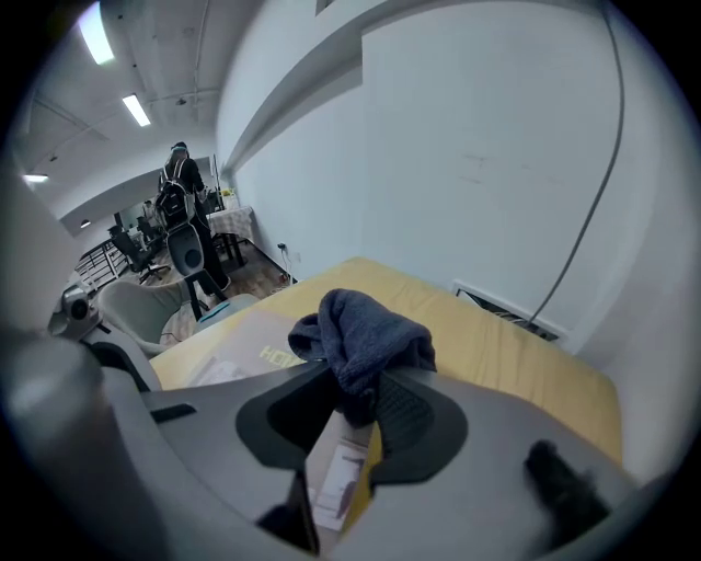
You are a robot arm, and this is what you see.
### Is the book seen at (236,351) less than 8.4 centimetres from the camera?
No.

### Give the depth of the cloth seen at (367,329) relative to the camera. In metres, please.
0.10

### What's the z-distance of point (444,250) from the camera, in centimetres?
38

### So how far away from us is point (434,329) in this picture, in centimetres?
21

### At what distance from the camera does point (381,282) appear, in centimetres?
30

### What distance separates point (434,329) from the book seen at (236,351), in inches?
9

